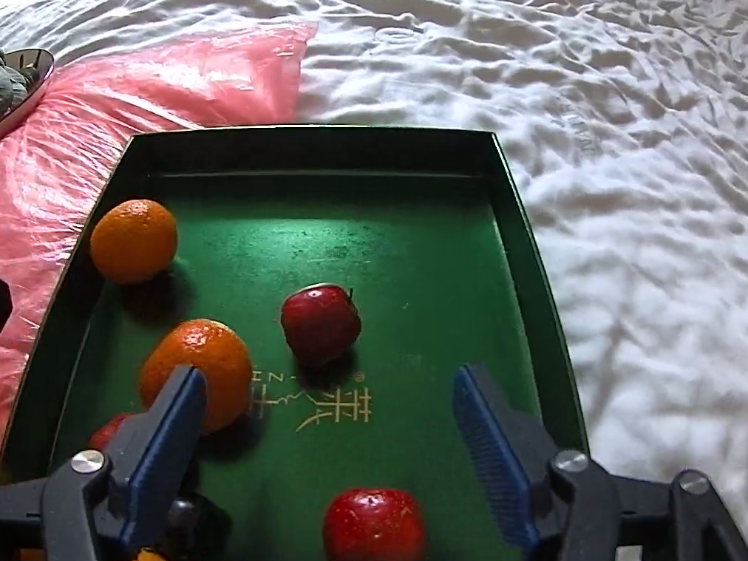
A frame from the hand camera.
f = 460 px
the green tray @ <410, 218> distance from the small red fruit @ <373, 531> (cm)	16.5
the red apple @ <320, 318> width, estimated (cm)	3.1
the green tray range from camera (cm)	24.4
